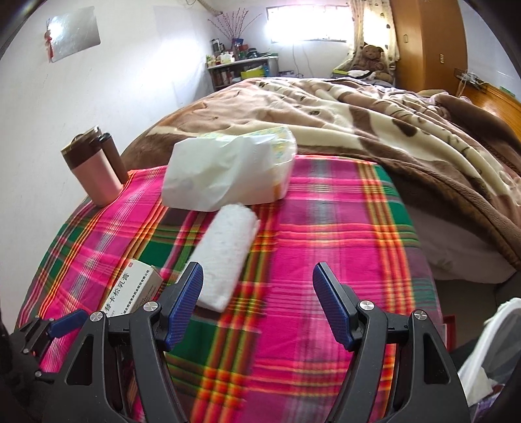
Measured across, the rolled white tissue wad at (226,252) comes to 4.5 centimeters.
